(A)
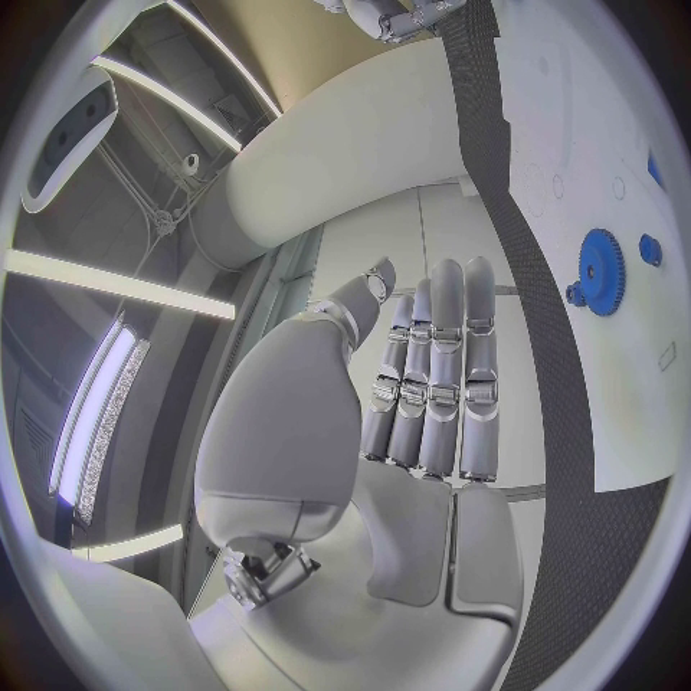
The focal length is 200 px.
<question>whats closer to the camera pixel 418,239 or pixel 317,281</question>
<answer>Going with pixel 418,239.</answer>
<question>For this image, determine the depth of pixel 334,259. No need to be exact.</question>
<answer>1.4 m from the camera.</answer>
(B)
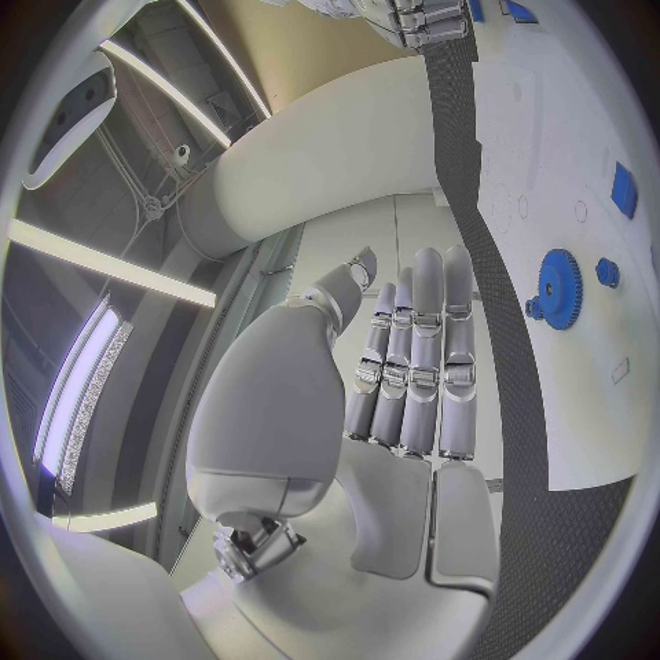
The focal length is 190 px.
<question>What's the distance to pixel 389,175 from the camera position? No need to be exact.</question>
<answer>Roughly 1.0 m from the viewpoint.</answer>
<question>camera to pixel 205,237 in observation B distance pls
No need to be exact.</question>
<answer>The camera is 1.5 m from pixel 205,237 in observation B.</answer>
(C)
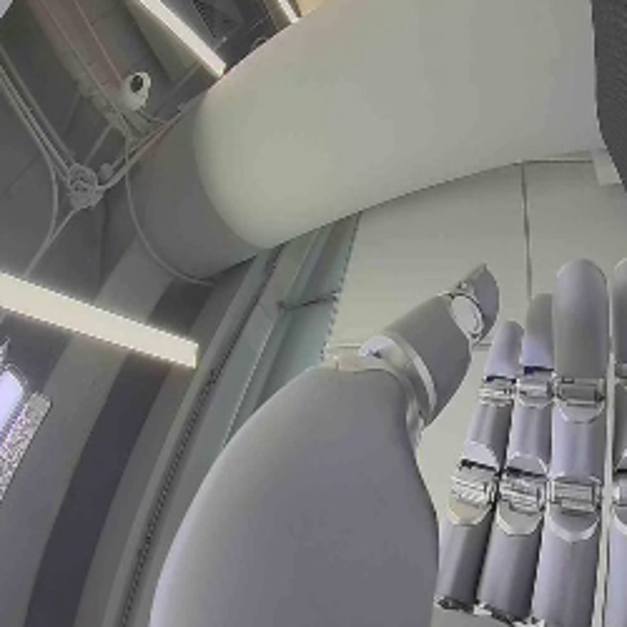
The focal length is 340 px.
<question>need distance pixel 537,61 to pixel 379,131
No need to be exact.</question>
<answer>~0.6 m</answer>
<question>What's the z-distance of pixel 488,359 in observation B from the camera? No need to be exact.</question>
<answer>About 0.8 m from the camera.</answer>
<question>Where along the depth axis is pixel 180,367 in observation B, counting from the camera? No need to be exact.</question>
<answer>1.4 m, roughly.</answer>
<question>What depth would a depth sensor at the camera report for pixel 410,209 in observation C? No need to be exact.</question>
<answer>The depth is 1.6 m.</answer>
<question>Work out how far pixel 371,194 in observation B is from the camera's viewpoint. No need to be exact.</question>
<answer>It's roughly 1.2 m from the lens.</answer>
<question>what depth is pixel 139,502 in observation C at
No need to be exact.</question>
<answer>The camera is 1.5 m from pixel 139,502 in observation C.</answer>
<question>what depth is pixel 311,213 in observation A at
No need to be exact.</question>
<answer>I'd say 1.3 m.</answer>
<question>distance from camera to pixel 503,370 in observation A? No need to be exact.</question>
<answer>It's about 0.8 m away.</answer>
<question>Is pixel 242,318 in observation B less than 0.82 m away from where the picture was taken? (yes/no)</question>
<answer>No</answer>
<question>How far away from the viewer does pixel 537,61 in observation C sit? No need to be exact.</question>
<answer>The camera is 0.9 m from pixel 537,61 in observation C.</answer>
